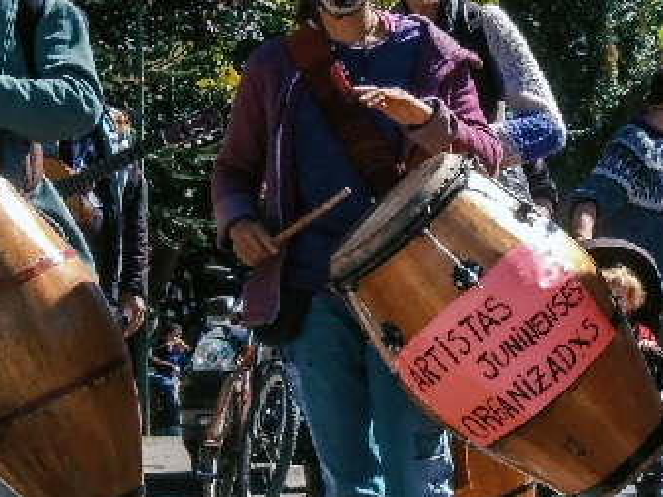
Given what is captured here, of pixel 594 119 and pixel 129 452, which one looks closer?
pixel 129 452

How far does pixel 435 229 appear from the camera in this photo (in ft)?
19.2

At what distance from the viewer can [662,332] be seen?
11.9 m

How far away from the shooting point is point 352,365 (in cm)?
650

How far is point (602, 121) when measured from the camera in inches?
1519

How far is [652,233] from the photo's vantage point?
1150 centimetres

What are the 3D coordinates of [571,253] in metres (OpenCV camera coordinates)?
(0.50, 0.01, 5.93)

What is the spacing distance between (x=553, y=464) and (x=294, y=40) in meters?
1.26

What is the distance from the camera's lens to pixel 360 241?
5.92 metres

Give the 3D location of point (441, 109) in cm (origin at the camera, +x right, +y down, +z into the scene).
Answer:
(24, -31, 636)

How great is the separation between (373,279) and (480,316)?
0.25 metres

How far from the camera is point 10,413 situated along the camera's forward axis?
19.6 feet

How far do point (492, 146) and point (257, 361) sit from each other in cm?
650

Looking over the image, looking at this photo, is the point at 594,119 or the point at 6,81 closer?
the point at 6,81

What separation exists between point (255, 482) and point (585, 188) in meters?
2.57

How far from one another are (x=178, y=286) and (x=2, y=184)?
27.9m

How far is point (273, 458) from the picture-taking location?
12.8 m

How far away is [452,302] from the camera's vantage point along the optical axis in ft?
19.1

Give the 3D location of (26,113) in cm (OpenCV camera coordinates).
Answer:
(-69, -31, 650)

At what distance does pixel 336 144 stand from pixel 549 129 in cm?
105

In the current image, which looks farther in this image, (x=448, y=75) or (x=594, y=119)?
(x=594, y=119)
